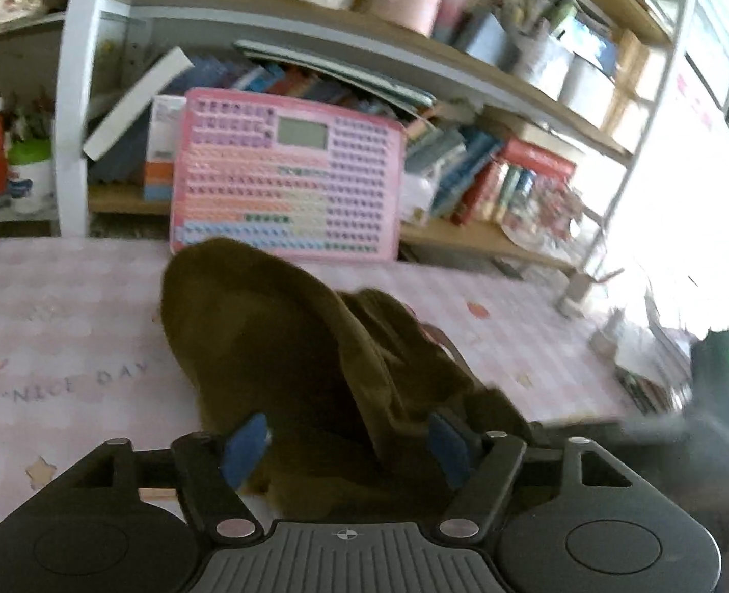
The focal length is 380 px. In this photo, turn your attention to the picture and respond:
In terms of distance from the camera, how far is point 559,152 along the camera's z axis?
25.62 inches

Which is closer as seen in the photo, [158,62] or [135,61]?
[158,62]

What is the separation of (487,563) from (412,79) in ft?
2.345

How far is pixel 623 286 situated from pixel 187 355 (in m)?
0.689

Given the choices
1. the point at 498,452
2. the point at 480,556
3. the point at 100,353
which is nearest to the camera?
the point at 480,556

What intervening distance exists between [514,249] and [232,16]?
0.632 metres

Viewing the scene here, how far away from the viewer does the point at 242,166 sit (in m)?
0.433

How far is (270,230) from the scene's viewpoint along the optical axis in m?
0.464

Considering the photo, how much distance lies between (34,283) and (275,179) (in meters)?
0.321

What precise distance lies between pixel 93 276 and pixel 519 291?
25.52 inches

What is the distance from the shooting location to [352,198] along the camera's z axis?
1.675ft

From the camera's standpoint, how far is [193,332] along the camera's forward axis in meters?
0.255

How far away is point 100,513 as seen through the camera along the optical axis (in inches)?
2.01

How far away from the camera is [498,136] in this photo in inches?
25.77

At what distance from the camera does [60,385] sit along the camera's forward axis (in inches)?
9.07

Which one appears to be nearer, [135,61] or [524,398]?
[524,398]

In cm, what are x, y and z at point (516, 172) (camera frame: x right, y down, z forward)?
(31.8, -26.2, 72.3)

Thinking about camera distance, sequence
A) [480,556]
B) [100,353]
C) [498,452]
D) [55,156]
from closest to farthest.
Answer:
1. [480,556]
2. [498,452]
3. [100,353]
4. [55,156]

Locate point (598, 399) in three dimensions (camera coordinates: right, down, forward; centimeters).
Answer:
(32.5, 13.5, 44.0)

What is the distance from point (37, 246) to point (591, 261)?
0.969 meters

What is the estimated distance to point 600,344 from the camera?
550 millimetres

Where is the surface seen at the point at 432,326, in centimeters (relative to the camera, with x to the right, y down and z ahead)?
(8.4, 3.6, 46.1)

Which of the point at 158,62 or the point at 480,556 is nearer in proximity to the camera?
the point at 480,556
